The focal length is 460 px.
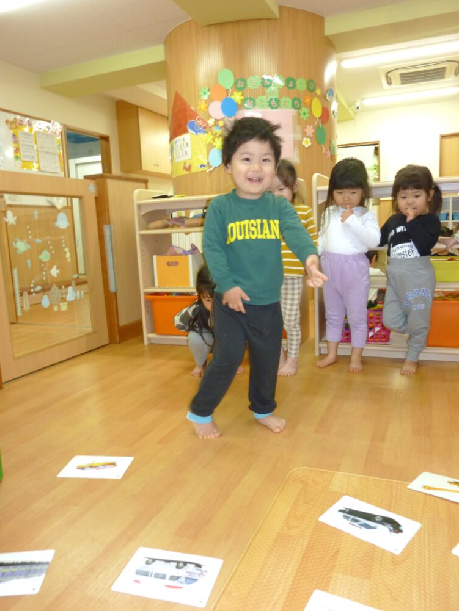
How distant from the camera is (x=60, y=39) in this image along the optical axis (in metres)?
4.13

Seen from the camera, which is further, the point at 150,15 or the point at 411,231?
the point at 150,15

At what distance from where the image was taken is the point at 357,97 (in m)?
6.76

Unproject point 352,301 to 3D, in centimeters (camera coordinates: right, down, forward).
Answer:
(67, -2, 251)

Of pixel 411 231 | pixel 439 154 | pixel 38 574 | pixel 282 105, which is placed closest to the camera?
pixel 38 574

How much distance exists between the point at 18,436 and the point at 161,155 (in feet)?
18.0

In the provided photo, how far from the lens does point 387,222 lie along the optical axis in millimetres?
2487

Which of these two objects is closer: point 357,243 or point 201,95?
point 357,243

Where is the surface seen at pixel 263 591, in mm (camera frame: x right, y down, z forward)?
(73, 624, 1007)

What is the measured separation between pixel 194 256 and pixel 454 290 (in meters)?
1.62

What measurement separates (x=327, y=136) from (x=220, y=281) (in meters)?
2.85

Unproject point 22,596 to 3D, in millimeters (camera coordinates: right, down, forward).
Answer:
(-462, 653, 1034)

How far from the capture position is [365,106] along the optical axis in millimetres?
7162

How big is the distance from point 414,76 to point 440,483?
5.66 metres

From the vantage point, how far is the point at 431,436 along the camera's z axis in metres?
1.71

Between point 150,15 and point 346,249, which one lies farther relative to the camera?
point 150,15

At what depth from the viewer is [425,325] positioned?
2401mm

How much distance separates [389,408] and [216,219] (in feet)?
3.66

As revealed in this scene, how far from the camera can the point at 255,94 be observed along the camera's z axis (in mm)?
3526

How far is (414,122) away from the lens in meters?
7.21

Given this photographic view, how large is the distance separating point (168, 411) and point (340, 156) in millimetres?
6661

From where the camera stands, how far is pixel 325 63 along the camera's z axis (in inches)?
151

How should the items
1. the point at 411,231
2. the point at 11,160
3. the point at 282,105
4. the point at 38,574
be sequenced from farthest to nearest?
the point at 11,160, the point at 282,105, the point at 411,231, the point at 38,574
